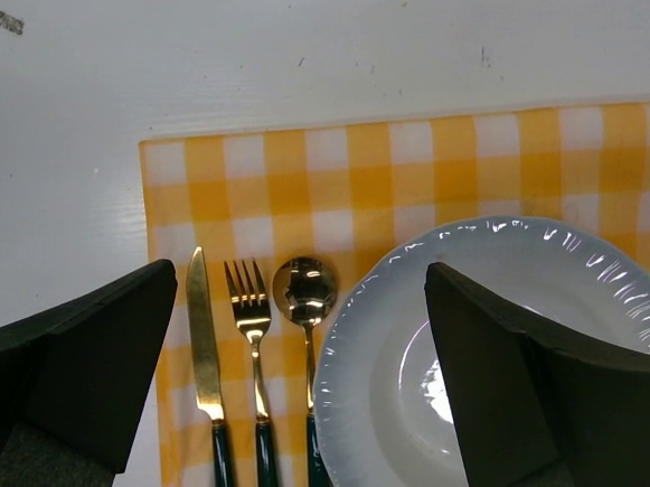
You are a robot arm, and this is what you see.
the knife lateral side relative to the gripper: left
gripper lateral delta to the white plate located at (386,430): 0.048 m right
the yellow checked placemat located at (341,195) horizontal offset from tool tip: 0.021 m right
